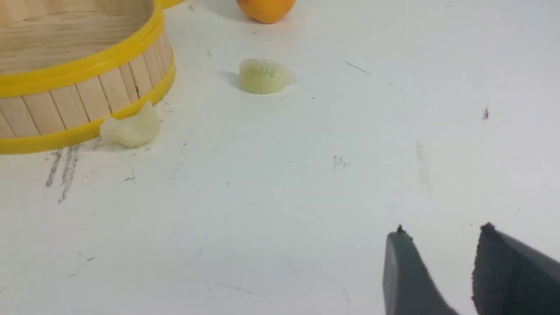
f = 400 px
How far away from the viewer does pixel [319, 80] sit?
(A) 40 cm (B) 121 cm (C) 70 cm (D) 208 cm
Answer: A
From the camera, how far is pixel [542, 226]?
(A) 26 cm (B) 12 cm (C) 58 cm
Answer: A
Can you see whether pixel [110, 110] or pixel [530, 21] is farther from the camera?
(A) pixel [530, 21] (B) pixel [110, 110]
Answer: A
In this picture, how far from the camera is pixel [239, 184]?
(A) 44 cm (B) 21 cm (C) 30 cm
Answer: C
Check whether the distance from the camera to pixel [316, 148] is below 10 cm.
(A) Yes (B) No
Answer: B
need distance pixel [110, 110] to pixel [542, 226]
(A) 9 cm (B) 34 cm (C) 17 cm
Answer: B
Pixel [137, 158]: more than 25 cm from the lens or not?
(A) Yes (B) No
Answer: A
